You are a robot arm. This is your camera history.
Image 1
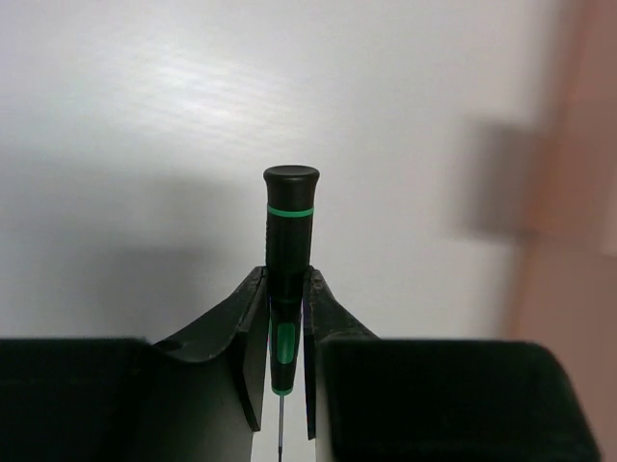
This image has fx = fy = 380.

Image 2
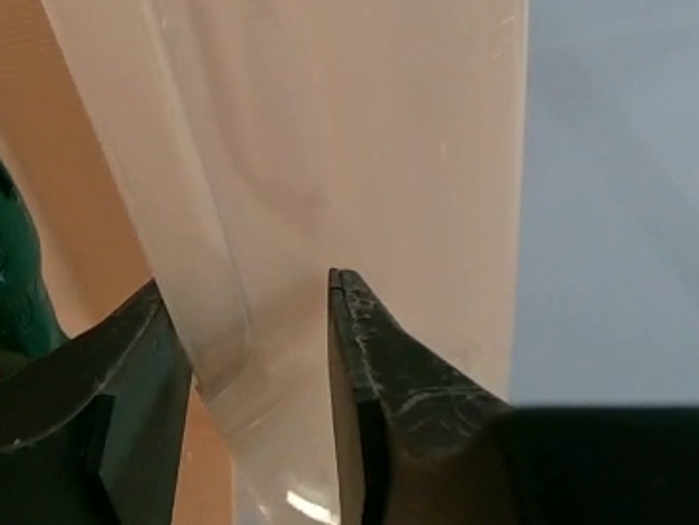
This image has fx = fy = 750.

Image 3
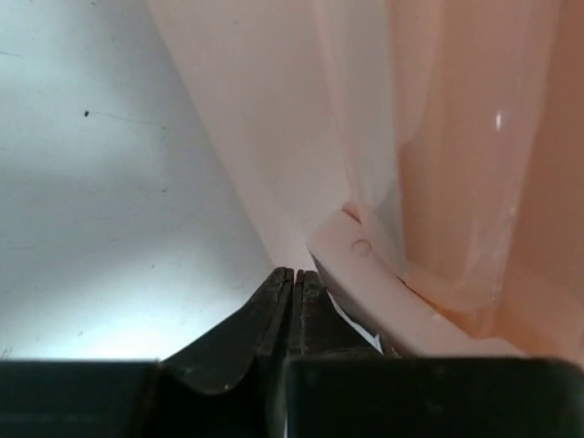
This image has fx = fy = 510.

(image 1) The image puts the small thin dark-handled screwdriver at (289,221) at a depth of 12.5 cm.
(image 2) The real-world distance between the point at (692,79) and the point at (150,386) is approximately 76.6 cm.
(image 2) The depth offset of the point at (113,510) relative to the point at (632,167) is -67.1 cm.
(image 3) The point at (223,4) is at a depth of 15.4 cm.
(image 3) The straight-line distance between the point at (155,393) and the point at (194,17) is 14.1 cm.
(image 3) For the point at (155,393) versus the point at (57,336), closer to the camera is the point at (155,393).
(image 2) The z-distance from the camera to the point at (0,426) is 7.2 cm.
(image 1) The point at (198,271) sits 22.1 cm from the camera.
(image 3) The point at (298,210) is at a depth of 21.6 cm.
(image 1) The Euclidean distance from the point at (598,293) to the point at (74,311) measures 33.2 cm.
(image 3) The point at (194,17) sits 15.4 cm from the camera.
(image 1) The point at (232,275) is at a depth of 23.1 cm.
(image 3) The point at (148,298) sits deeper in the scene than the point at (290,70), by 4.0 cm.
